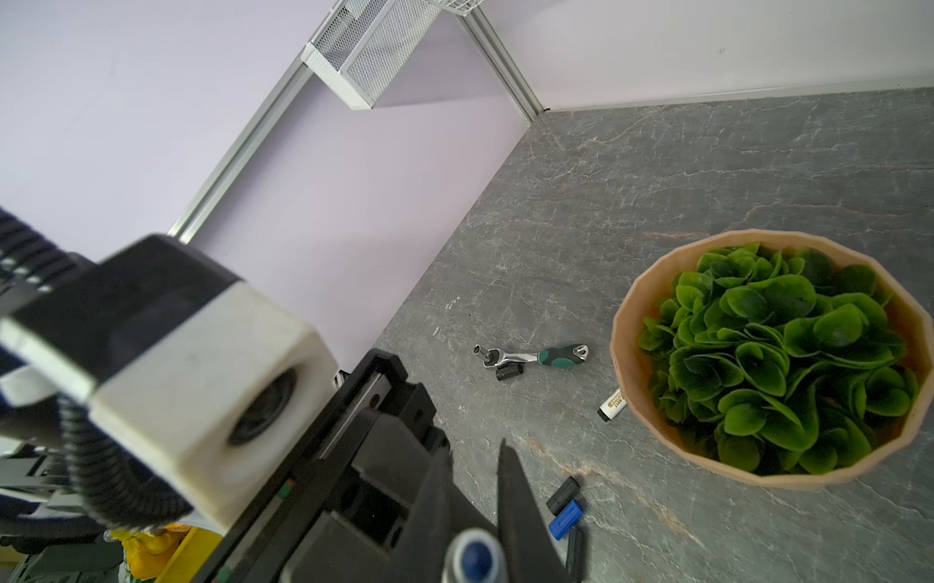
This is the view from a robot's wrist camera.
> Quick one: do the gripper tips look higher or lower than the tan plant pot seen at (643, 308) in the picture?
Lower.
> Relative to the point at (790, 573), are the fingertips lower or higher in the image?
Higher.
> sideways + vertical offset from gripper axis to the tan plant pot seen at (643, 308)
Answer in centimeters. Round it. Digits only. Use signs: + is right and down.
(13, 4)
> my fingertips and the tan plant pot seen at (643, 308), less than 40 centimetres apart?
Yep.
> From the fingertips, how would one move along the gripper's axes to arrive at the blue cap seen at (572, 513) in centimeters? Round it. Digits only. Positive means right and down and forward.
(9, 22, 11)
